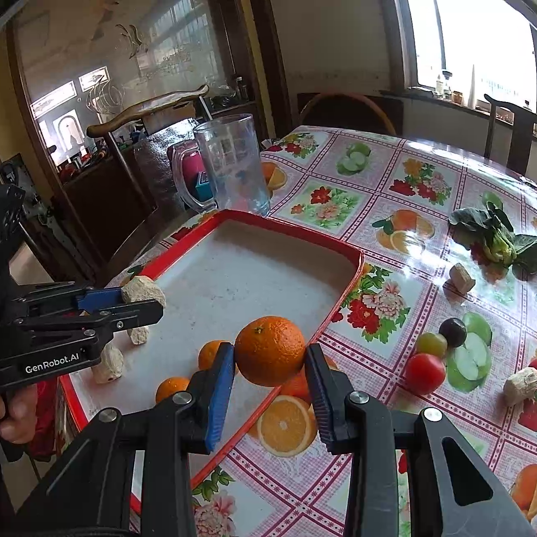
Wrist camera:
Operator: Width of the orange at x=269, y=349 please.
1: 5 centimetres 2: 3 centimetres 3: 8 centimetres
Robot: 2
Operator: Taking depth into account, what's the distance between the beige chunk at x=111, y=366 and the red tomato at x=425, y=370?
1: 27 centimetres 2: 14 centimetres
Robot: 1
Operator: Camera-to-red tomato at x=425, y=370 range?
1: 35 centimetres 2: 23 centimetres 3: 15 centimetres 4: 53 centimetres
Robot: 3
